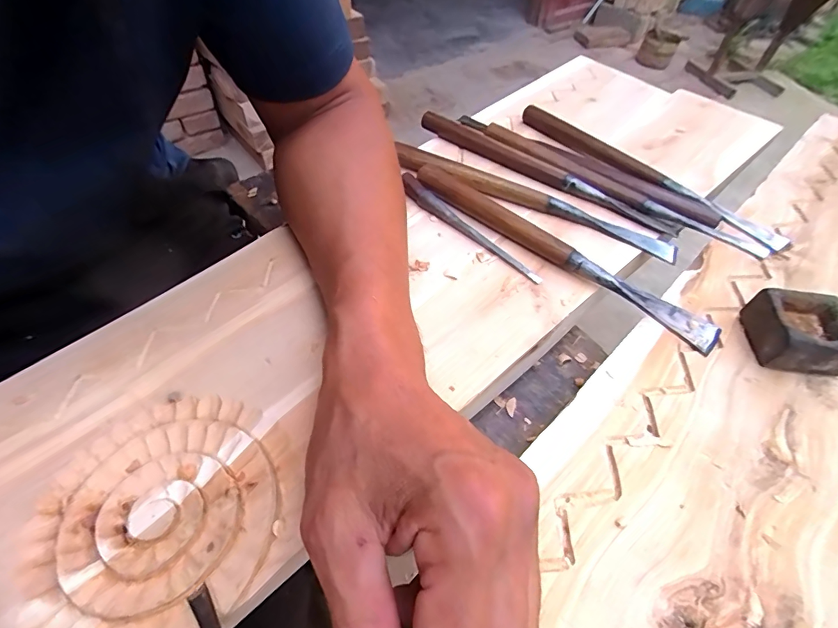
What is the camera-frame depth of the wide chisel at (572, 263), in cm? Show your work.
Edges: (419, 168), (716, 344)
Physical size across the view ≈ 25.8 cm
Apparent size = √((716 − 419)² + (344 − 168)²) = 345 px
Focal length ≈ 430 px
Depth = focal length × physical size ÷ apparent size = 430 × 25.8 ÷ 345 = 32.2 cm
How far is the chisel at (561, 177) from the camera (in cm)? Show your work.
Edges: (422, 117), (675, 228)
Physical size across the view ≈ 24.8 cm
Apparent size = √((675 − 422)² + (228 − 117)²) = 276 px
Depth = focal length × physical size ÷ apparent size = 430 × 24.8 ÷ 276 = 38.6 cm
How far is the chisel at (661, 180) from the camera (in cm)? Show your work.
Edges: (523, 111), (785, 249)
Physical size across the view ≈ 27.0 cm
Apparent size = √((785 − 523)² + (249 − 111)²) = 296 px
Depth = focal length × physical size ÷ apparent size = 430 × 27.0 ÷ 296 = 39.2 cm
